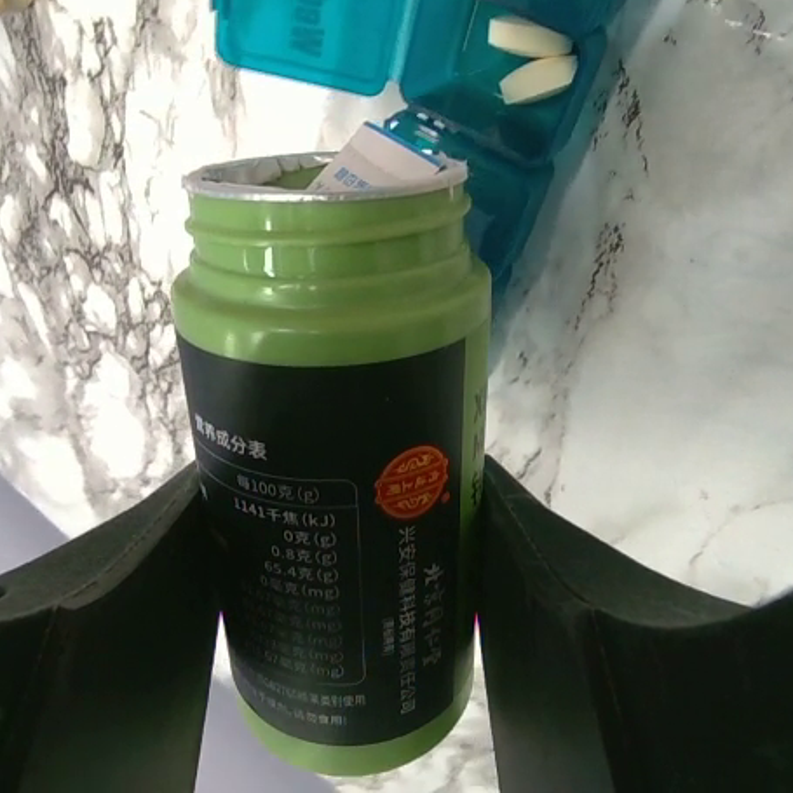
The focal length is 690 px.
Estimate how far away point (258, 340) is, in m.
0.090
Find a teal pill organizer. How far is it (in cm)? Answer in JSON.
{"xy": [513, 201], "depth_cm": 14.9}
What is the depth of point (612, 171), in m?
0.156
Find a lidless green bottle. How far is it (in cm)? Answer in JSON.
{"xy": [332, 464], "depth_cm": 9.5}
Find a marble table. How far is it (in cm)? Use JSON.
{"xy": [741, 340], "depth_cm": 15.8}
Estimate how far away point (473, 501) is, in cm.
11.3
